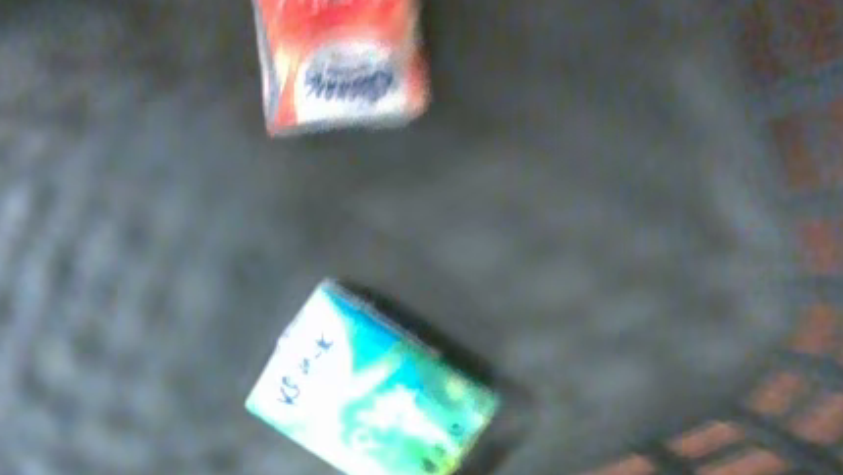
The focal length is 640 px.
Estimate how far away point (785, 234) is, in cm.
21.9
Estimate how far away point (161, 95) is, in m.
0.23
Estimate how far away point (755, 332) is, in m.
0.23
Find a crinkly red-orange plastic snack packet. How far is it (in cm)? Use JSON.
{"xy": [336, 22], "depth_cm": 19.1}
